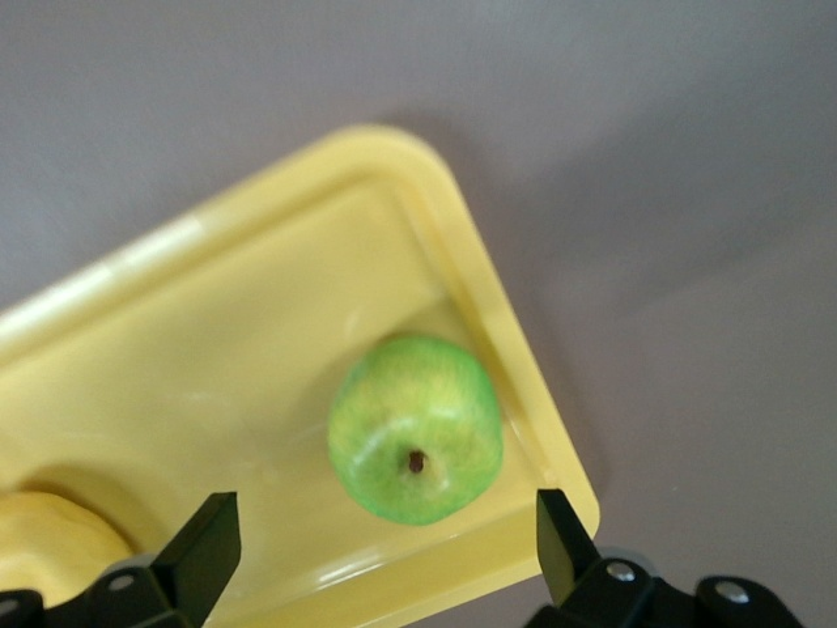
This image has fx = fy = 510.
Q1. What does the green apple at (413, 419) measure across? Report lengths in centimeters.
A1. Looks like 7.8 cm.

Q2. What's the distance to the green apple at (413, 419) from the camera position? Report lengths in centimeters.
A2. It's 21.5 cm away.

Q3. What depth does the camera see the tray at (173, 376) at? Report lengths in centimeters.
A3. About 26.5 cm from the camera.

